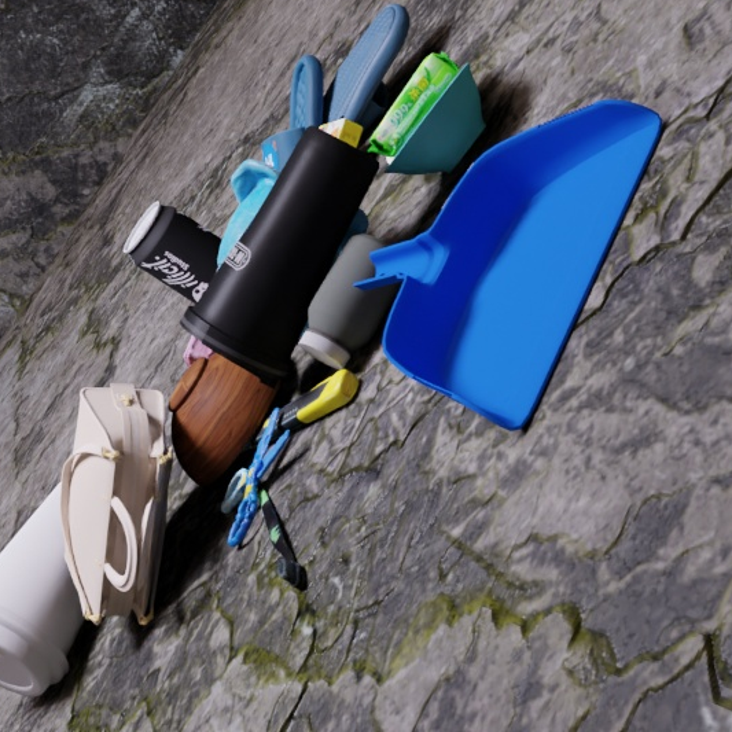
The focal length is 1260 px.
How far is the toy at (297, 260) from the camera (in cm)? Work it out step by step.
Opposite edges: (336, 139), (224, 355)
Real span across the view ≈ 23.2 cm
Apparent span = √((336 − 224)² + (355 − 139)²) = 243 px
Distance = focal length × real span ÷ apparent span = 1260 × 23.2 ÷ 243 = 120.3 cm
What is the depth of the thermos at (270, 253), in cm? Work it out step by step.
Opposite edges: (346, 144), (227, 360)
Real span across the view ≈ 21.6 cm
Apparent span = √((346 − 227)² + (360 − 144)²) = 247 px
Distance = focal length × real span ÷ apparent span = 1260 × 21.6 ÷ 247 = 110.2 cm
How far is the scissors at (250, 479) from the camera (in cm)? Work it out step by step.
Opposite edges: (282, 411), (226, 538)
Real span across the view ≈ 11.9 cm
Apparent span = √((282 − 226)² + (538 − 411)²) = 139 px
Distance = focal length × real span ÷ apparent span = 1260 × 11.9 ÷ 139 = 107.9 cm
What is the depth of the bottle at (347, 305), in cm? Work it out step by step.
Opposite edges: (382, 242), (314, 358)
Real span across the view ≈ 11.4 cm
Apparent span = √((382 − 314)² + (358 − 242)²) = 134 px
Distance = focal length × real span ÷ apparent span = 1260 × 11.4 ÷ 134 = 107.2 cm
